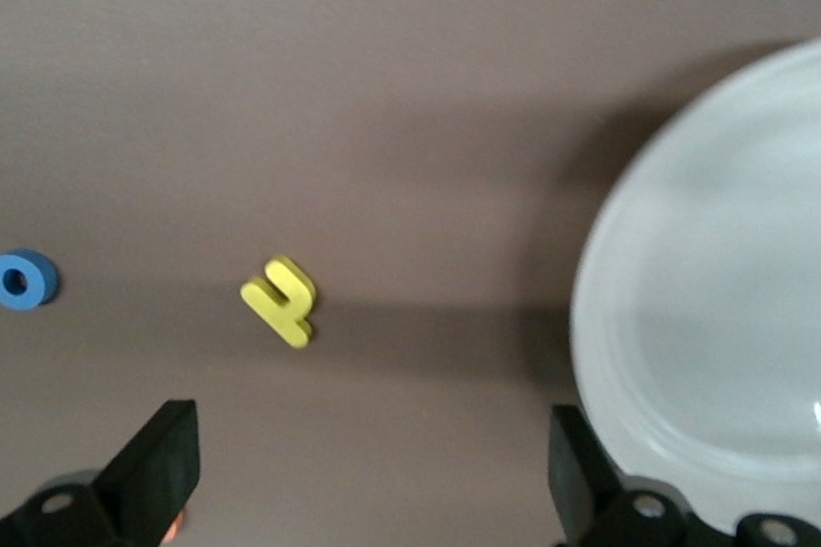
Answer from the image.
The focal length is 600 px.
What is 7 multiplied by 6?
42
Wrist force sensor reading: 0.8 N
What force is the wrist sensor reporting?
The wrist sensor is reporting 0.8 N.
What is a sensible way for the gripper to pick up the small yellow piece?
Pinch it gently by its sides
how much do we translate the arm in the plane normal to the approach direction to target the spot seen at (755,289)
The end effector points straight at the spot seen at (755,289) after shifting 0.141 m right and 0.018 m up.
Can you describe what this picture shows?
Two black gripper fingers are seen over a plain greyish-brown surface with a round white dish on the right, a yellow letter-like piece near the middle, a blue ring-shaped piece on the left, and a bit of something orange partly hidden by the left finger.
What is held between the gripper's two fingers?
Nothing
